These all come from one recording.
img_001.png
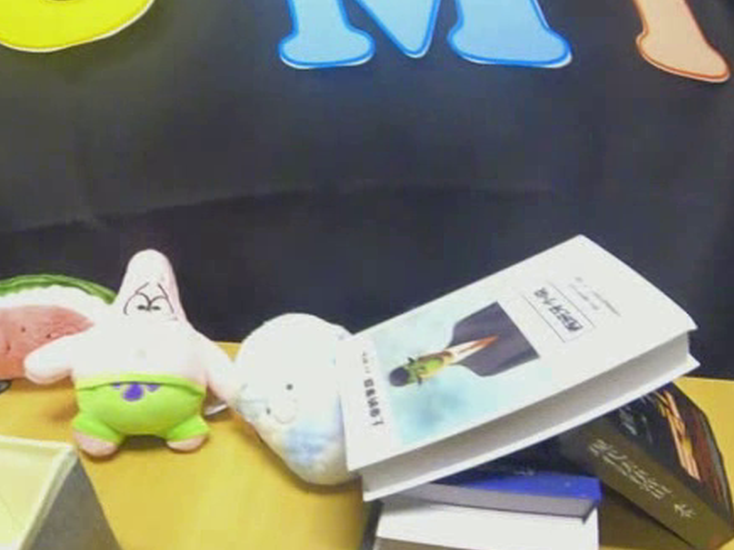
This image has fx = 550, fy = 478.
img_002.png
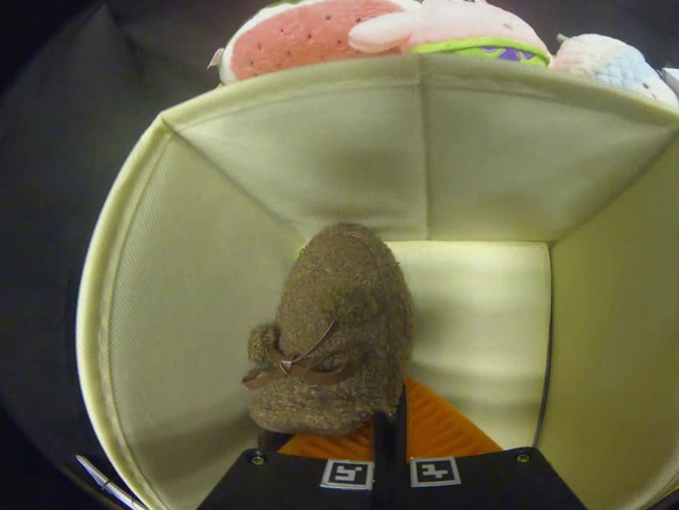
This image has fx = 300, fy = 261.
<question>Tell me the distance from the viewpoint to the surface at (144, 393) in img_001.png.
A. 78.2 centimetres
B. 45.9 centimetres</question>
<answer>B</answer>
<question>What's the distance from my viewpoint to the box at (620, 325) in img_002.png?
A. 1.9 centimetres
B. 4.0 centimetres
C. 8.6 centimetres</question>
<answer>C</answer>
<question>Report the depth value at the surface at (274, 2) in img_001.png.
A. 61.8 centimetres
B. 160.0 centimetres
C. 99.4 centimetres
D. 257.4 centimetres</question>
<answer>A</answer>
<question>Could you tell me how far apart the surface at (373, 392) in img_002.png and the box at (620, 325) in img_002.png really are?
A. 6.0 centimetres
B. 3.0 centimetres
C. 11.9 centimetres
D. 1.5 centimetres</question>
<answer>C</answer>
